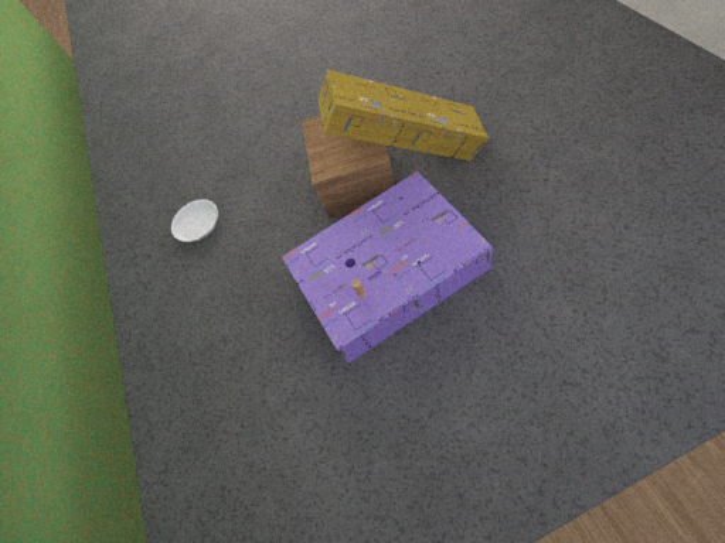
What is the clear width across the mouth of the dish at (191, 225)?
Around 0.07 m
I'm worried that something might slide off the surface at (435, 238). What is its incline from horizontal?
Around 0°
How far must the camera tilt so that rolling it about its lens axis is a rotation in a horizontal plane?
Around 31°
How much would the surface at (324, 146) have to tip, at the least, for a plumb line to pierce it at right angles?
Around 0°
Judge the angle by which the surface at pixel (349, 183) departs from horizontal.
Around 90°
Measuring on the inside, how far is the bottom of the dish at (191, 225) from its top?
Around 0.01 m
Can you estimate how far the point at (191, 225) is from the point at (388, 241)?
Around 0.33 m
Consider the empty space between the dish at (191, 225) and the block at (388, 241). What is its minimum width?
Around 0.16 m
